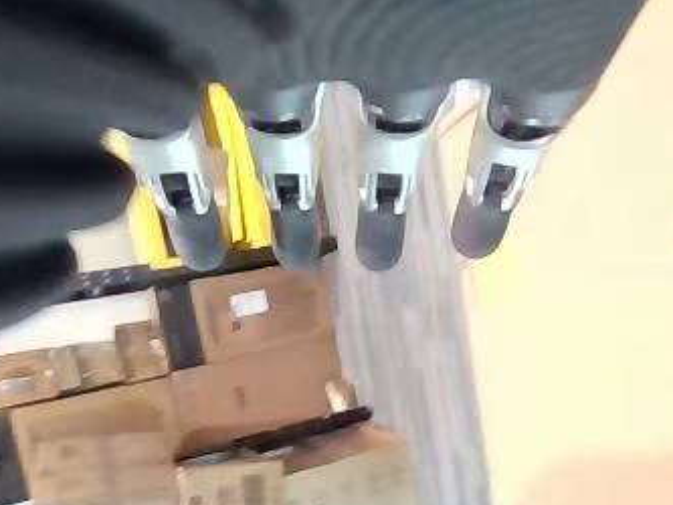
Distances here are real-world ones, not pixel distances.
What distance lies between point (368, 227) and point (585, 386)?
1.166 feet

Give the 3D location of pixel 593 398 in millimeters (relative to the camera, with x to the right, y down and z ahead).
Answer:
(189, 109, 470)

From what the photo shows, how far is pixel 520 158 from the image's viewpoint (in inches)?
5.01

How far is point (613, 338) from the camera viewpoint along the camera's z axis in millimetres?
447

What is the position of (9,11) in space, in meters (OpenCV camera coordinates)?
(-0.026, -0.019, 0.055)

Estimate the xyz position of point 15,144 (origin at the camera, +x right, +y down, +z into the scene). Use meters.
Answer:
(-0.030, -0.010, 0.061)

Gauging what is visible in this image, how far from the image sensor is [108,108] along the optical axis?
0.208 ft

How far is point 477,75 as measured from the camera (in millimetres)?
91

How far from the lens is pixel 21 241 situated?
6.4cm

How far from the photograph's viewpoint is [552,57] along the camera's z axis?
0.292 ft

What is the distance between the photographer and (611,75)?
0.423 meters

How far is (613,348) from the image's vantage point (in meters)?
0.448

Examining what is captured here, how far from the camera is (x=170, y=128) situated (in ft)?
0.239
